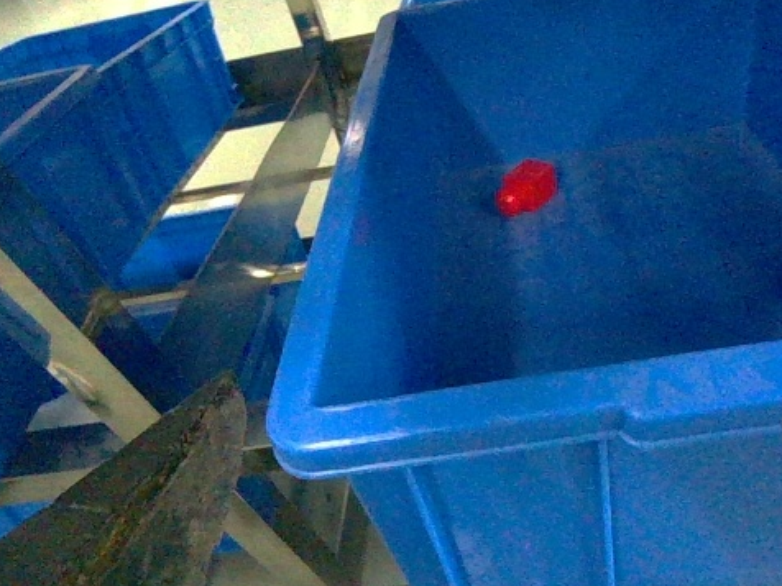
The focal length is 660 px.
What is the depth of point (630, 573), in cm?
27.5
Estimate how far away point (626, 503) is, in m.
0.24
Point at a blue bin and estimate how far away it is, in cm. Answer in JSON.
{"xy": [579, 402], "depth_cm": 19.9}
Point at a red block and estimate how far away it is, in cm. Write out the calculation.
Position in the image: (528, 187)
Edge pixels: (516, 168), (537, 209)
Apparent size = √((537 - 516)² + (209 - 168)²) = 46 px
Real size ≈ 4.5 cm
Depth = focal length · real size / apparent size = 660 · 4.5 / 46 = 64.6 cm
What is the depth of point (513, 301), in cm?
51.8
